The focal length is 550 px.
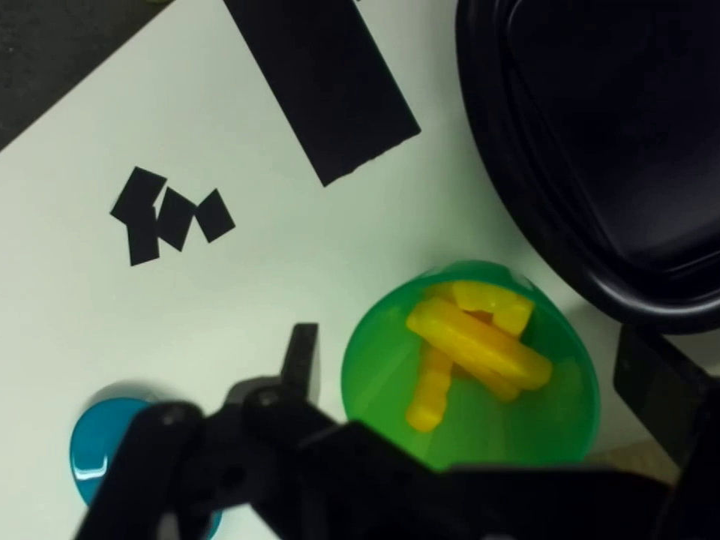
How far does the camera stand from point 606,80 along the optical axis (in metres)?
0.205

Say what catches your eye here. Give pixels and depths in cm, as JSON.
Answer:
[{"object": "blue cup", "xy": [100, 442], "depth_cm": 31.3}, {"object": "green cup", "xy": [484, 434], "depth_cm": 20.9}]

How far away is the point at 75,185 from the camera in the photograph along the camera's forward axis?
0.917 ft

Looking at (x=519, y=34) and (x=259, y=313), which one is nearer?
(x=519, y=34)

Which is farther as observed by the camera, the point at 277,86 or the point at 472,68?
the point at 277,86

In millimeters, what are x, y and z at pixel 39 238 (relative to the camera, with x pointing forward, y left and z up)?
(294, 172, 17)

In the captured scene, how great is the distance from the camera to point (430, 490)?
8.2 cm

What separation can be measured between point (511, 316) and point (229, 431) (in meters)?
0.121

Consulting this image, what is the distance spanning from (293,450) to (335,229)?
162 mm

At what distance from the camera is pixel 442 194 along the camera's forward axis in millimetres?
233

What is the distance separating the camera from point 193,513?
107 millimetres

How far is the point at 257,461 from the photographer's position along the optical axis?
0.371ft

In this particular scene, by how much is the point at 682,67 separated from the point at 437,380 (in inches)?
5.72

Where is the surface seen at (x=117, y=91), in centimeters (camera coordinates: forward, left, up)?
(26.0, 11.4, 8.4)

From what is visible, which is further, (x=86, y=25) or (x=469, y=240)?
(x=86, y=25)

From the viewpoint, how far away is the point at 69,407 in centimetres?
32.1

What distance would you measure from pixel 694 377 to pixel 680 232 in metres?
0.105

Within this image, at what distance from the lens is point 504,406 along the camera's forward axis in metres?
0.214
